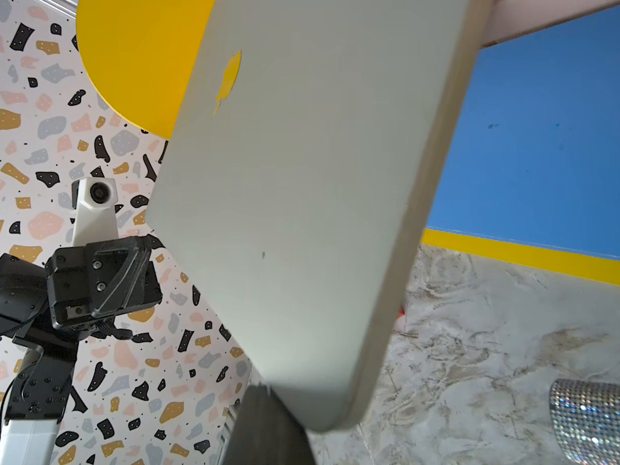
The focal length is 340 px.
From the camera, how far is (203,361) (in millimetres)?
857

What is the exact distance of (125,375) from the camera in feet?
2.48

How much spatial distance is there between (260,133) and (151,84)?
1.025 ft

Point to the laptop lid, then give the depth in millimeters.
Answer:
(317, 172), 90 millimeters

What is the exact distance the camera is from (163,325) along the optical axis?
796 mm

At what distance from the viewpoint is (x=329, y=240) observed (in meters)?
0.08

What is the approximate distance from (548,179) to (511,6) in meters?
0.28

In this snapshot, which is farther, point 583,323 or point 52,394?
point 583,323

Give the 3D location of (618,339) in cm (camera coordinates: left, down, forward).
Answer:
(-29.7, 9.5, 37.5)

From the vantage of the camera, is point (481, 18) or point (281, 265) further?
point (281, 265)

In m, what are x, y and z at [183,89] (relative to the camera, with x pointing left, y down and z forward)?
(0.153, -0.160, 0.380)

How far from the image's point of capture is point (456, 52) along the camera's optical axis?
0.218 ft

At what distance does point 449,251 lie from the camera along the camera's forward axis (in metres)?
0.53

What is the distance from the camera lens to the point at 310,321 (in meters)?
0.08

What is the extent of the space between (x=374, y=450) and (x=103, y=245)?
0.48 m

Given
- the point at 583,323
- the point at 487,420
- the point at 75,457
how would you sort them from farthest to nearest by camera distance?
1. the point at 75,457
2. the point at 487,420
3. the point at 583,323

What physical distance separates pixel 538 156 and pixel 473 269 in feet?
0.68

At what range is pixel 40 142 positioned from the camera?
2.050 ft
